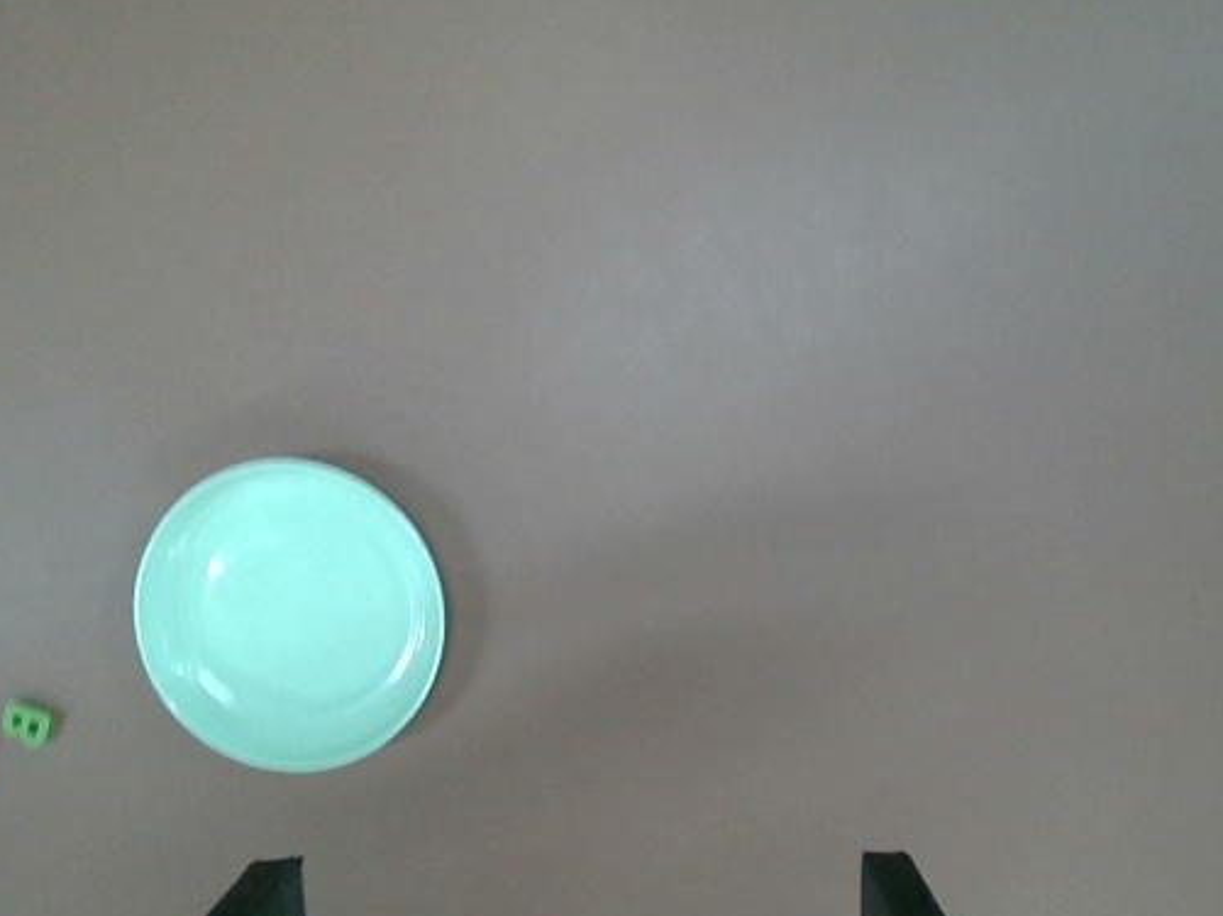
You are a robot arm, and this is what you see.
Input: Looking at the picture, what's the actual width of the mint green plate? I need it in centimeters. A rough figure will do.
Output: 20 centimeters
